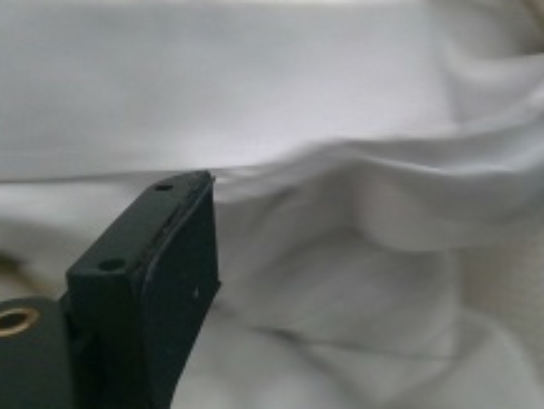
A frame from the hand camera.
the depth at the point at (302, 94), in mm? 130 millimeters
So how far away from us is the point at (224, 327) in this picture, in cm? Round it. 20 centimeters
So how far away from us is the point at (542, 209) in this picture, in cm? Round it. 10 centimeters
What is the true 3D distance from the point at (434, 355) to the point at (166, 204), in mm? 120 millimeters
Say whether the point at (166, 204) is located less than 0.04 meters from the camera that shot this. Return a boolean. false
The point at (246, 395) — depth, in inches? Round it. 7 inches
